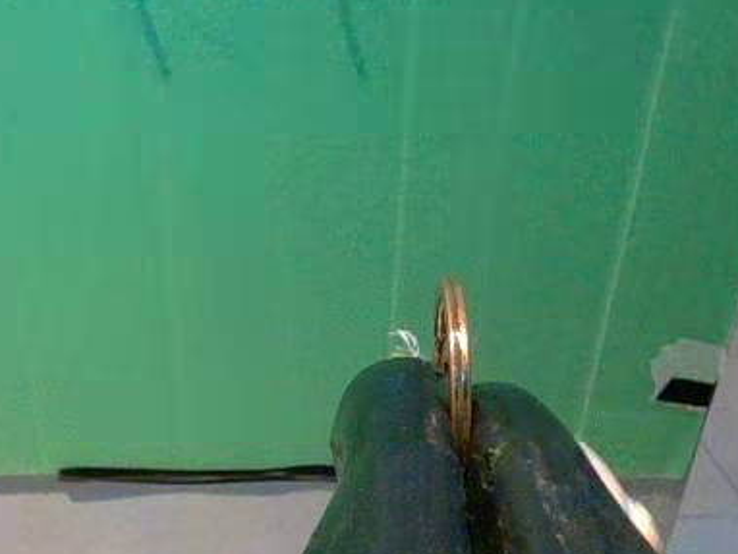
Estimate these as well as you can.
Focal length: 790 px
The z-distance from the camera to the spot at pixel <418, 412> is 0.078 meters.
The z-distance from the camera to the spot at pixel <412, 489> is 0.066 meters.
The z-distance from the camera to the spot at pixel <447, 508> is 0.065 meters.
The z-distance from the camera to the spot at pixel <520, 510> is 0.065 meters.
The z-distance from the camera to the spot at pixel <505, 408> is 0.078 meters.
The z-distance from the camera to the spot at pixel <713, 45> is 0.354 meters.
